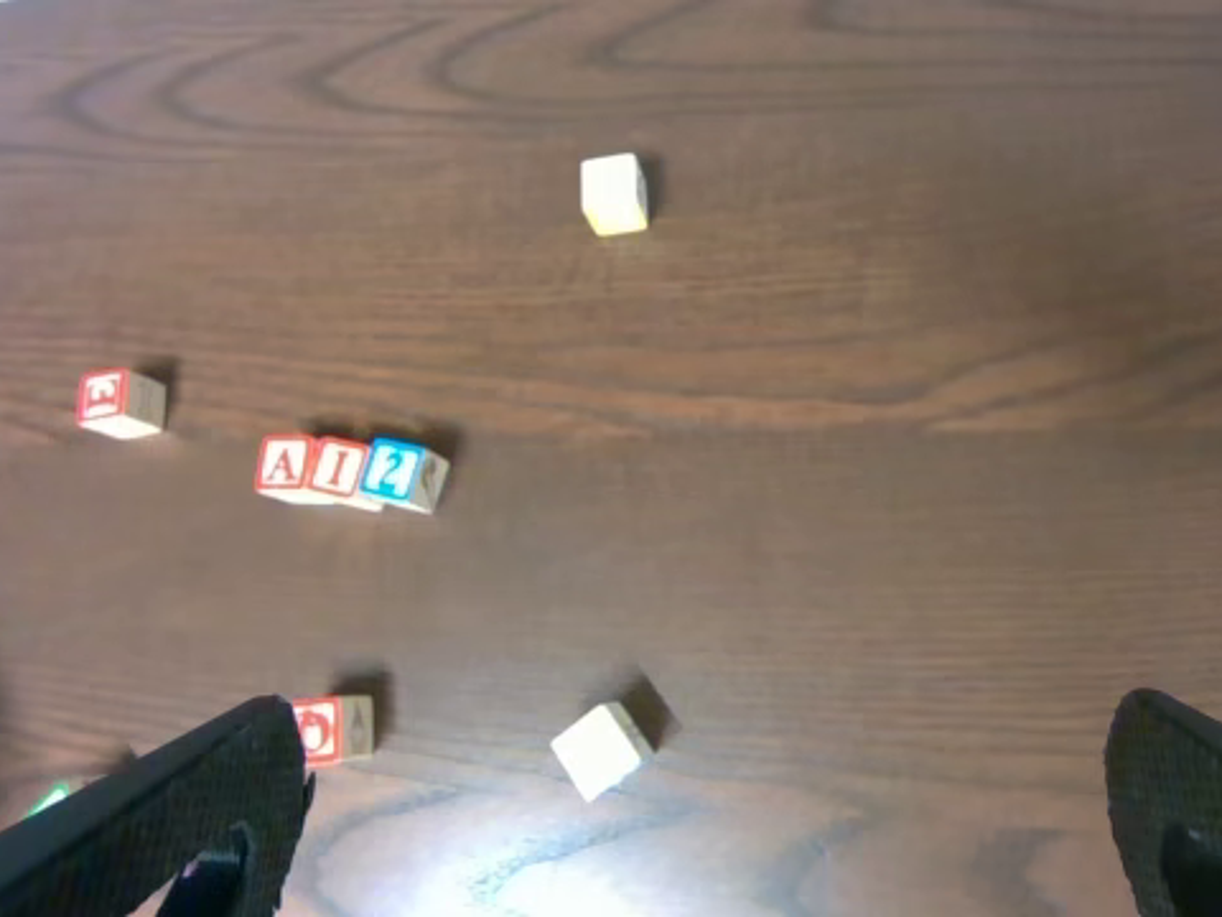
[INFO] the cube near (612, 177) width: 3.6 cm.
